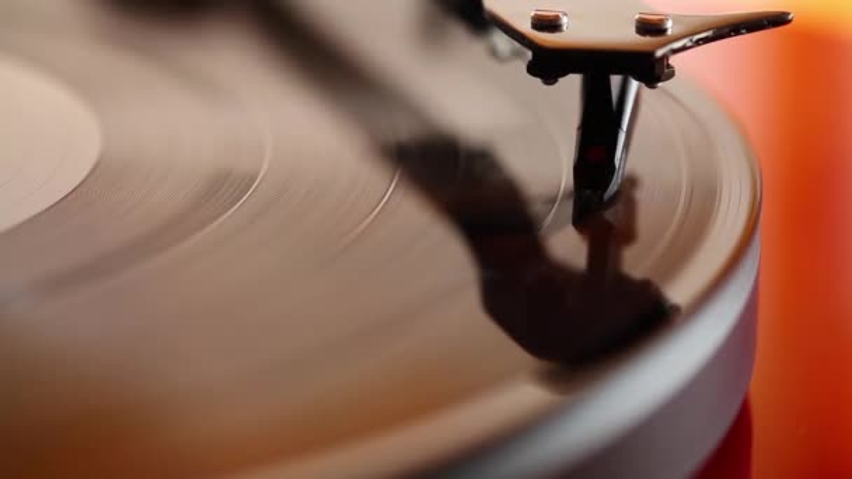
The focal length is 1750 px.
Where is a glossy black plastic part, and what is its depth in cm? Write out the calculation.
Location: (603, 142)
Edge pixels: (582, 223), (617, 79)
Size in pixels = sqrt((617 - 582)**2 + (223 - 79)**2) = 148 px
Actual size ~ 1.8 cm
Distance = focal length * actual size / size in pixels = 1750 * 1.8 / 148 = 21.3 cm
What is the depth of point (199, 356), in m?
0.188
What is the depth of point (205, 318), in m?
0.194
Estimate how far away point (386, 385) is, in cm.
18.0
